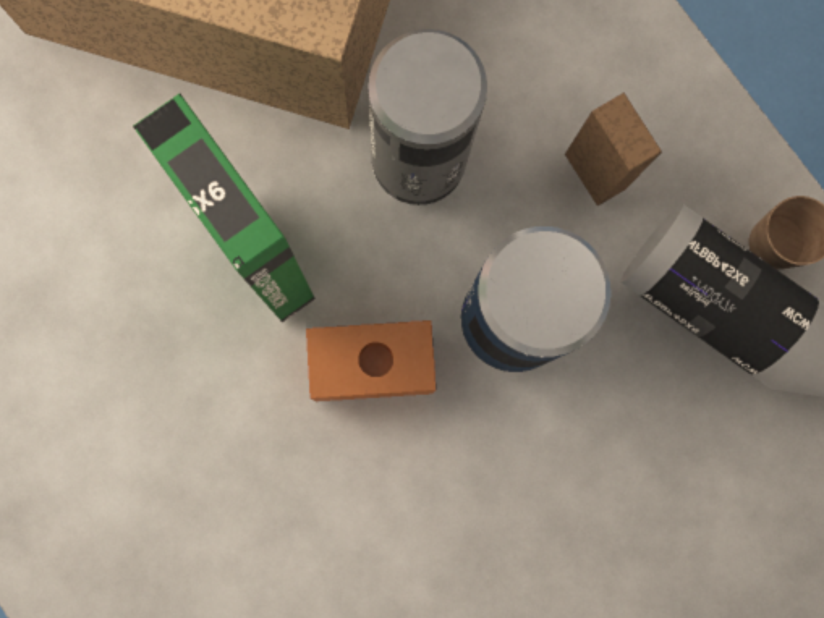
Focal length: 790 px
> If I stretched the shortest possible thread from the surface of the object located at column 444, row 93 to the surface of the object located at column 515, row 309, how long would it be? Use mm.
60 millimeters
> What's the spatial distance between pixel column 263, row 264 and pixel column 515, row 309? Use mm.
141 millimeters
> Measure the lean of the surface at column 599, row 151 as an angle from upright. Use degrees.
0°
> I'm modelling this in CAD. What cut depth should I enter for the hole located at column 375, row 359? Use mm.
18 millimeters
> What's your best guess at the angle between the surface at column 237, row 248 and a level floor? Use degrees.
0°
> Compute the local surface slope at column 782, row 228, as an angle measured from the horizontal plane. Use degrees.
1°
